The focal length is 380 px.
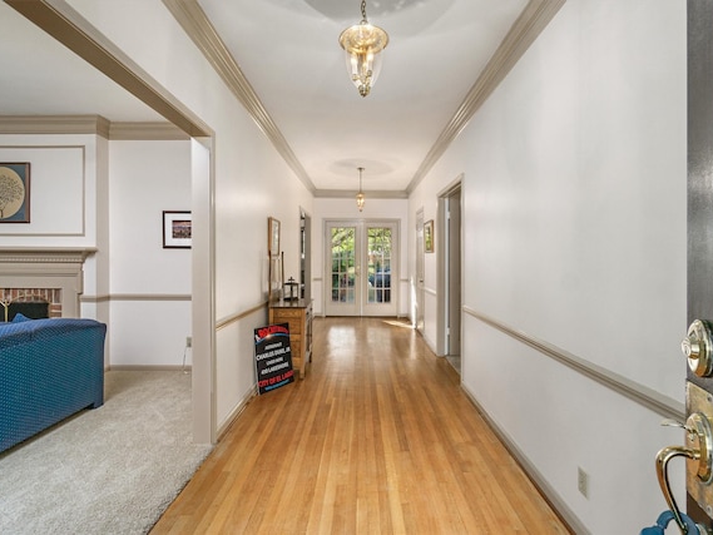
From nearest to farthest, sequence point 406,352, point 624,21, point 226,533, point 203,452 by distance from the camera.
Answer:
point 624,21
point 226,533
point 203,452
point 406,352

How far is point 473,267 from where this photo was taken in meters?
3.38

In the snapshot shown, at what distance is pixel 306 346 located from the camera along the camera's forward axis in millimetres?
4254

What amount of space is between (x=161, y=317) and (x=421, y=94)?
363 cm

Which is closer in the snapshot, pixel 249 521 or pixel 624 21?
pixel 624 21

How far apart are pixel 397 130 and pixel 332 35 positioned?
1924 mm

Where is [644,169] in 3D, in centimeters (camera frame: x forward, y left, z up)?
(130, -101, 34)

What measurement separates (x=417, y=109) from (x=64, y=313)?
13.7ft

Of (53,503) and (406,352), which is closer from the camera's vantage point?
(53,503)

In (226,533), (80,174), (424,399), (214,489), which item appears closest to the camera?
(226,533)

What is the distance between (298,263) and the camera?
6.43 m

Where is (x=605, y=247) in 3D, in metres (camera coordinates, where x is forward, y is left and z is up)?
(1.52, -1.02, 0.08)

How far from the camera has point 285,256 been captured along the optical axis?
17.5ft

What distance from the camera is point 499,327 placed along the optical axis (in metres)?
2.70

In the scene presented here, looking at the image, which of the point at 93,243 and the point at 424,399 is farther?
the point at 93,243

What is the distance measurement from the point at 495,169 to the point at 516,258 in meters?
0.78

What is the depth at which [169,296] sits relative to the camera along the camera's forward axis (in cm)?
433

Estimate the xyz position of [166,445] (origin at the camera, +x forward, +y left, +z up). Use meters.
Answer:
(2.62, 1.30, -1.21)

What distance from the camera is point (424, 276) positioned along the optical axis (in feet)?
19.8

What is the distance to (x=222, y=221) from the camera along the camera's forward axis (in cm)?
286

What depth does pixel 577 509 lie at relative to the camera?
1.72m

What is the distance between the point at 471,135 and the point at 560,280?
196cm

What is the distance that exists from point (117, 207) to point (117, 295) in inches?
38.8
